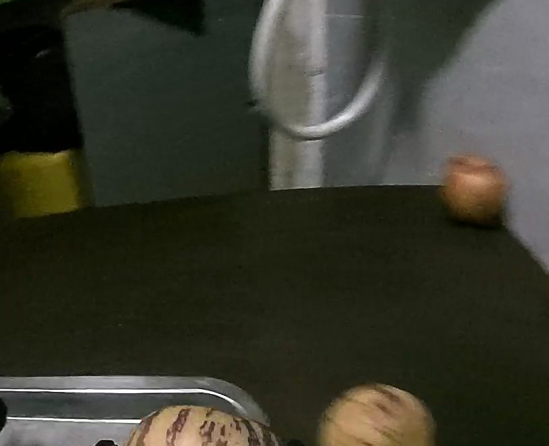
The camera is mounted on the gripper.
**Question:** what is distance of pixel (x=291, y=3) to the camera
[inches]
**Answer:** 25.9 inches

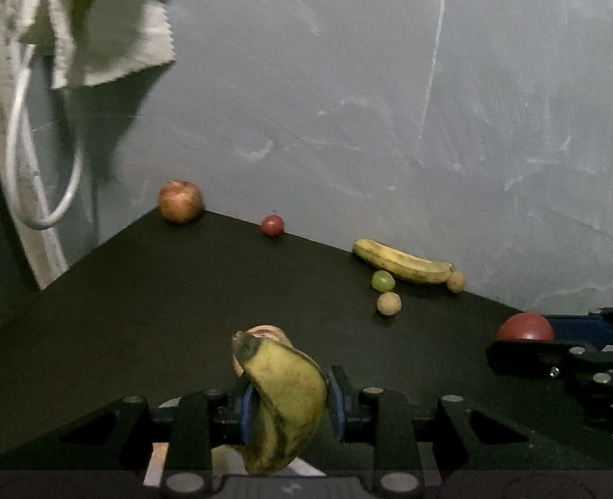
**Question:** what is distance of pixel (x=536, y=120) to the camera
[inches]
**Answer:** 12.6 inches

